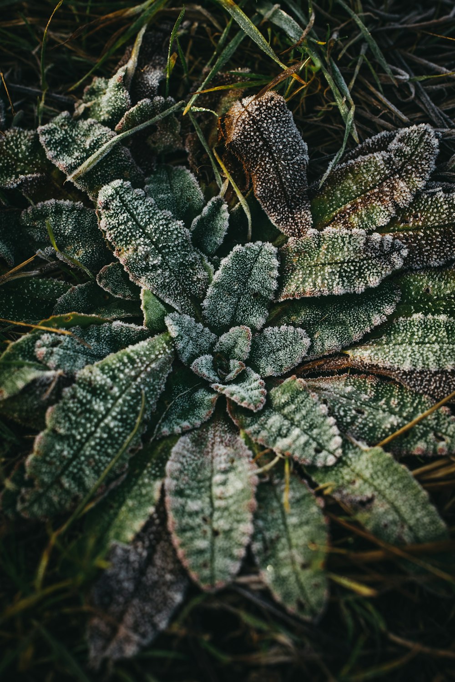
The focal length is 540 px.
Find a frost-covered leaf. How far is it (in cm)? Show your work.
Pixel: (95, 425)
Edge pixels: (27, 515), (165, 334)
Apparent span = √((165 − 27)² + (515 − 334)²) = 228 px
True span ≈ 9.1 cm
Depth = focal length × true span ÷ apparent span = 540 × 9.1 ÷ 228 = 21.6 cm
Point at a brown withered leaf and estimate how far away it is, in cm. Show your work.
Pixel: (136, 593)
Edge pixels: (96, 668), (162, 498)
Apparent span = √((162 − 96)² + (668 − 498)²) = 182 px
True span ≈ 6.5 cm
Depth = focal length × true span ÷ apparent span = 540 × 6.5 ÷ 182 = 19.3 cm
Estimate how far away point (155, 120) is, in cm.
26.8
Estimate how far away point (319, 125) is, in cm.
28.8
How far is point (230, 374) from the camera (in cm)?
24.8
